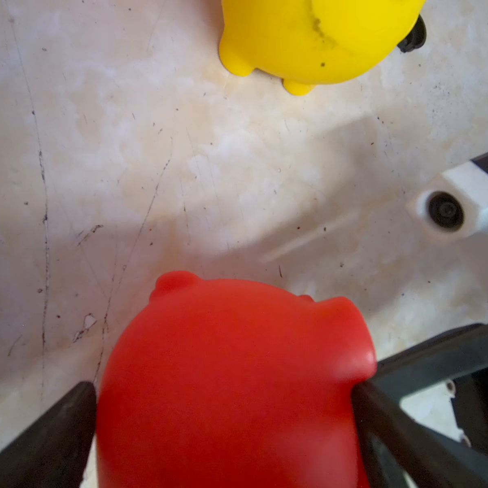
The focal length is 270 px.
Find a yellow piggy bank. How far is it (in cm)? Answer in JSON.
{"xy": [314, 43], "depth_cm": 14.1}
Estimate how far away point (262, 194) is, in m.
0.188
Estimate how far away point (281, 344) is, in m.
0.087
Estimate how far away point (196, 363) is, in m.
0.086
